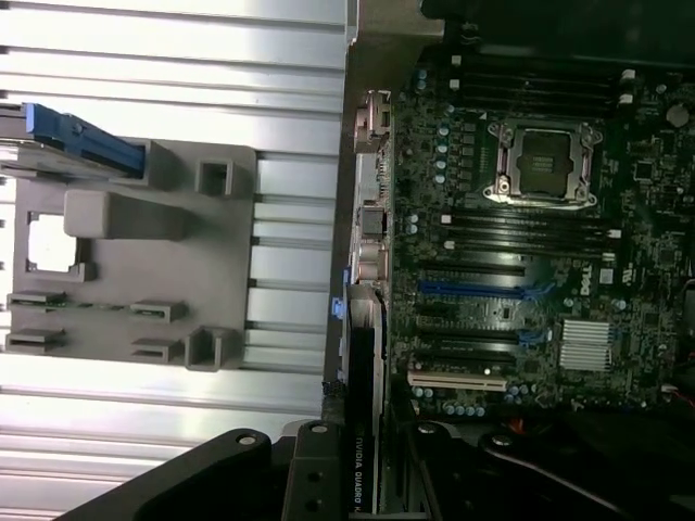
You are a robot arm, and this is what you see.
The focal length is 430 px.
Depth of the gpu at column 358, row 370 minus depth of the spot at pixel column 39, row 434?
-27.5cm
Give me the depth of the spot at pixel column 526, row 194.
37.7cm
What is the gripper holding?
GPU
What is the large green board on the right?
It is a computer motherboard.
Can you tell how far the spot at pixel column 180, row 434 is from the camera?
41.0cm
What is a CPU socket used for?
It holds a processor and connects it to the rest of the computer.
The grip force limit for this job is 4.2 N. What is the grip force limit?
The grip force limit is 4.2 N.
